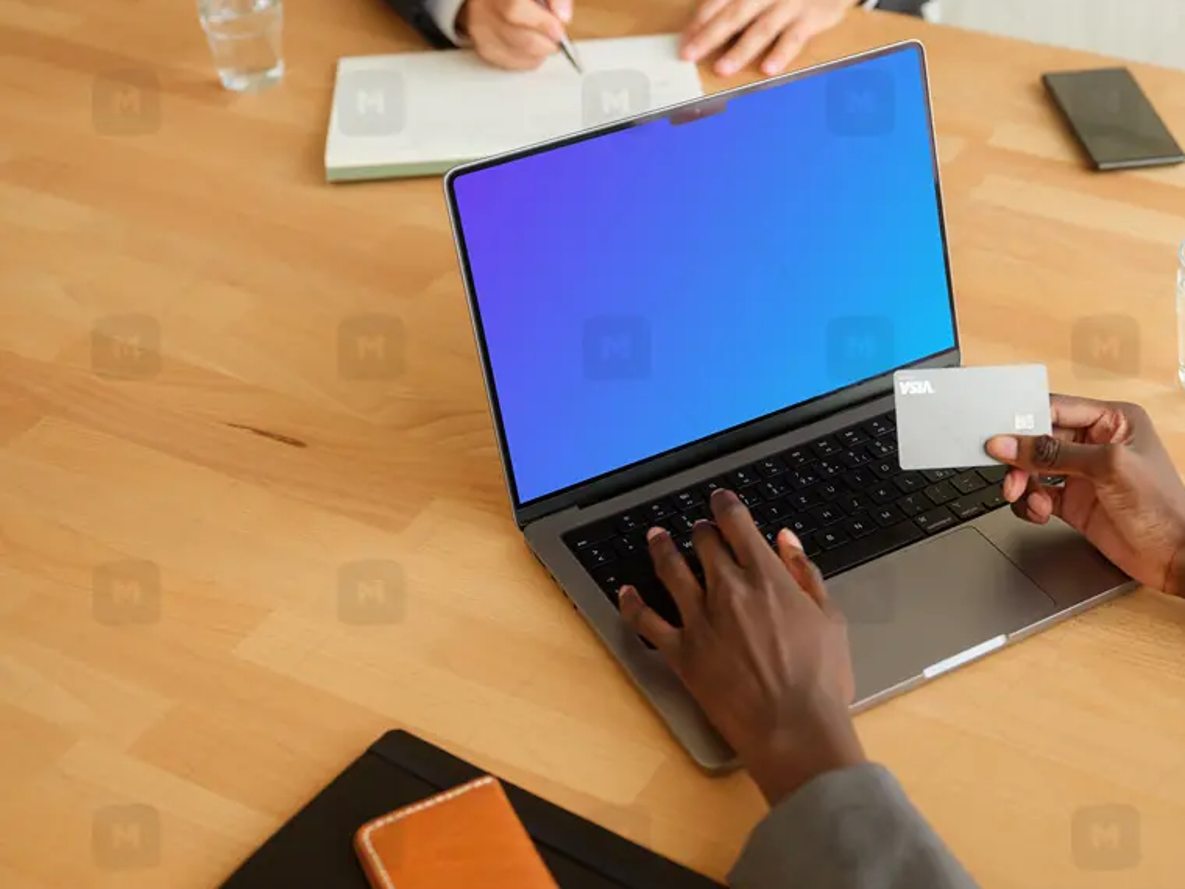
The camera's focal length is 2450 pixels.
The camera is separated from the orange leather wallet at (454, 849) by 1.241 meters.
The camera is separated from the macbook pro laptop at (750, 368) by 1.472 meters.
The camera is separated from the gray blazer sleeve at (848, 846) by 1.217 meters.
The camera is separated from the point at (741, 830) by 1.266 meters.
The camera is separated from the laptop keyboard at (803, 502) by 1.440 meters.
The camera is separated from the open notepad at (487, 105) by 1.844 meters.
